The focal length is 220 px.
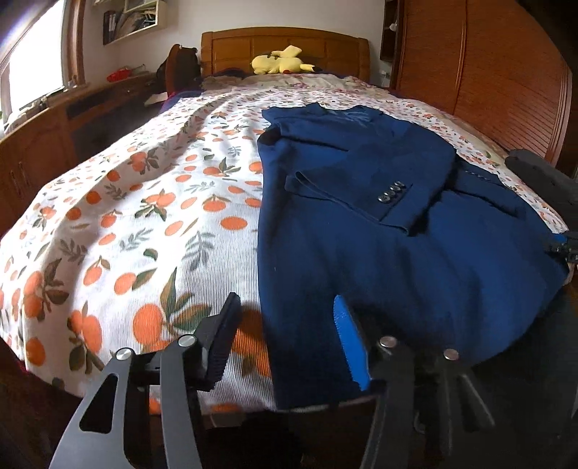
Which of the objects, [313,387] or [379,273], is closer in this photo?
[313,387]

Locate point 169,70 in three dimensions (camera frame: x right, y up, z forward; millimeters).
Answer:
(-644, 940, 801)

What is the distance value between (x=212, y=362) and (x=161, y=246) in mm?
128

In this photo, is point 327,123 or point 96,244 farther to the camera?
point 327,123

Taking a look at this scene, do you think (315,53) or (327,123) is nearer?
(327,123)

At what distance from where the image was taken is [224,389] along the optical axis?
9.6 centimetres

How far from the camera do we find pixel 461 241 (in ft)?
0.523

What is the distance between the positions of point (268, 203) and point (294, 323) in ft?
0.347

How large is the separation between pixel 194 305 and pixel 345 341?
0.279 ft

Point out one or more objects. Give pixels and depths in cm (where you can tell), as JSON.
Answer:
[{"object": "yellow plush toy", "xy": [280, 65], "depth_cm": 128.6}, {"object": "navy suit jacket", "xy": [361, 253], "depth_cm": 15.3}, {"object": "headboard", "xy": [241, 47]}, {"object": "bedspread", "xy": [126, 217], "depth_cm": 18.9}]

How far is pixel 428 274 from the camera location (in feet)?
0.470

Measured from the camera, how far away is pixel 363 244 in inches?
6.34

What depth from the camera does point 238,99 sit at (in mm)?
632

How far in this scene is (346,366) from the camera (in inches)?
3.98

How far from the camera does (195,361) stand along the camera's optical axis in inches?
2.61

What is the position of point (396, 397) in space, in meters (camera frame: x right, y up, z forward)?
(0.032, -0.045, 0.047)

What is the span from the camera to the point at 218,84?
116.8cm

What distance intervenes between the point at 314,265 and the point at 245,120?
0.438m
